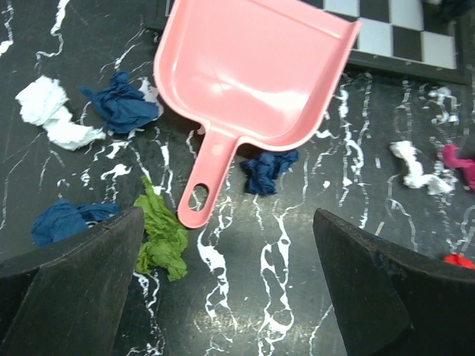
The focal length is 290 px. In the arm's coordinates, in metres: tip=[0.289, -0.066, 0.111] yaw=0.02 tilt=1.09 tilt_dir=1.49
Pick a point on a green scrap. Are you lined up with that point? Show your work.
Green scrap: pixel (165, 245)
Going straight down, the gripper lands at: (206, 225)
Offset right in the image ~ -0.031 m
Offset up in the image ~ -0.016 m
Image right, in the arm's axes = (cos(yaw), sin(yaw)) = (cos(0.02), sin(0.02)) = (1.000, 0.020)
Image up, in the arm's axes = (-sin(yaw), cos(yaw)) = (-0.020, 1.000)
Move = offset right * image right + offset up * image up = -0.031 * (1.000, 0.020) + (-0.016) * (-0.020, 1.000) = (-0.031, -0.017) m
Target = tip + move = (0.289, -0.066) + (-0.031, -0.017) = (0.258, -0.083) m
Length of the move = sqrt((-0.031)**2 + (-0.017)**2) = 0.035 m
Lined up (within 0.02 m)? 0.035 >= 0.02, so no
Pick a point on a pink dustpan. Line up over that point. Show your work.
Pink dustpan: pixel (249, 68)
Going straight down, the gripper lands at: (206, 225)
Offset right in the image ~ 0.028 m
Offset up in the image ~ 0.125 m
Image right, in the arm's axes = (cos(yaw), sin(yaw)) = (cos(0.02), sin(0.02)) = (1.000, 0.020)
Image up, in the arm's axes = (-sin(yaw), cos(yaw)) = (-0.020, 1.000)
Move = offset right * image right + offset up * image up = 0.028 * (1.000, 0.020) + 0.125 * (-0.020, 1.000) = (0.026, 0.126) m
Target = tip + move = (0.289, -0.066) + (0.026, 0.126) = (0.315, 0.060) m
Length of the move = sqrt(0.026**2 + 0.126**2) = 0.129 m
Lined up before the move (within 0.02 m)? 0.129 >= 0.02, so no
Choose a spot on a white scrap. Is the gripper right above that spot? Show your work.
White scrap: pixel (43, 99)
Going straight down, the gripper lands at: (206, 225)
Offset right in the image ~ -0.128 m
Offset up in the image ~ 0.089 m
Image right, in the arm's axes = (cos(yaw), sin(yaw)) = (cos(0.02), sin(0.02)) = (1.000, 0.020)
Image up, in the arm's axes = (-sin(yaw), cos(yaw)) = (-0.020, 1.000)
Move = offset right * image right + offset up * image up = -0.128 * (1.000, 0.020) + 0.089 * (-0.020, 1.000) = (-0.130, 0.086) m
Target = tip + move = (0.289, -0.066) + (-0.130, 0.086) = (0.159, 0.020) m
Length of the move = sqrt((-0.130)**2 + 0.086**2) = 0.156 m
Lined up (within 0.02 m)? 0.156 >= 0.02, so no
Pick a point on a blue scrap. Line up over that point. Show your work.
Blue scrap: pixel (121, 104)
Going straight down, the gripper lands at: (206, 225)
Offset right in the image ~ -0.072 m
Offset up in the image ~ 0.091 m
Image right, in the arm's axes = (cos(yaw), sin(yaw)) = (cos(0.02), sin(0.02)) = (1.000, 0.020)
Image up, in the arm's axes = (-sin(yaw), cos(yaw)) = (-0.020, 1.000)
Move = offset right * image right + offset up * image up = -0.072 * (1.000, 0.020) + 0.091 * (-0.020, 1.000) = (-0.074, 0.090) m
Target = tip + move = (0.289, -0.066) + (-0.074, 0.090) = (0.215, 0.024) m
Length of the move = sqrt((-0.074)**2 + 0.090**2) = 0.117 m
Lined up before the move (within 0.02 m)? 0.117 >= 0.02, so no
